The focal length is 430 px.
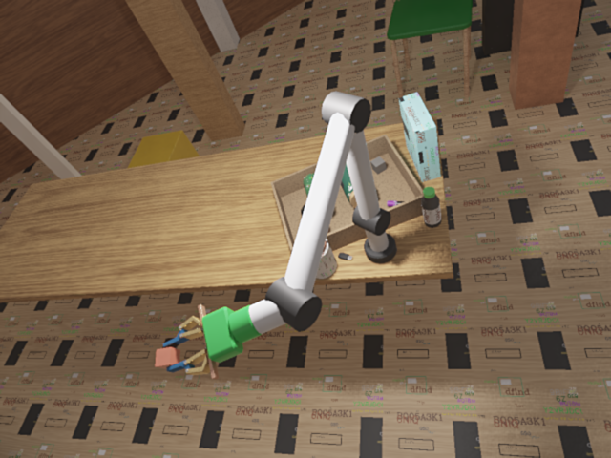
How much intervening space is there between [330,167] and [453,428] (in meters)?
1.20

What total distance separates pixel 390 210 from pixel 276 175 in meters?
0.50

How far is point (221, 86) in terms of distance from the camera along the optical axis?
9.039ft

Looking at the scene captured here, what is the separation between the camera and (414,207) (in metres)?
1.19

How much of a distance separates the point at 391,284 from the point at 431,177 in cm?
76.3

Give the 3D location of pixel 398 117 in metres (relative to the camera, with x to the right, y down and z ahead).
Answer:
(0.568, -0.679, 2.615)

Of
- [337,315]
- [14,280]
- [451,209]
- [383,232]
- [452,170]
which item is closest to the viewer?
[383,232]

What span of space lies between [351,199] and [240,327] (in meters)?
0.65

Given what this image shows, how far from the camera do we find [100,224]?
1656mm

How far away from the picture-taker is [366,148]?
90.2 centimetres

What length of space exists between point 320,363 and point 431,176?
3.113 ft

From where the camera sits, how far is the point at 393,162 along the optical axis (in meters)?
1.38

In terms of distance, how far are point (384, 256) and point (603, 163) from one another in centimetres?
149.4

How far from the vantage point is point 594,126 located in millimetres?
2131

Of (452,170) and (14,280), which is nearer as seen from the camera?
(14,280)

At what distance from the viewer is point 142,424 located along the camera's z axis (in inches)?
74.27

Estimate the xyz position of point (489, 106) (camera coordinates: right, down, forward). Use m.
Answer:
(1.046, -0.698, 2.439)

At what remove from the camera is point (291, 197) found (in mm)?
1423

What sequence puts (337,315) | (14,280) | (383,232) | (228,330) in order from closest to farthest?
1. (228,330)
2. (383,232)
3. (14,280)
4. (337,315)

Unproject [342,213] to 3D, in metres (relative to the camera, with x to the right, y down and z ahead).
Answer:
(0.113, -0.048, 1.315)

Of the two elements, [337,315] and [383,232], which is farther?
[337,315]

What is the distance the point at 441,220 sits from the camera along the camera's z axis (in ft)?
3.91
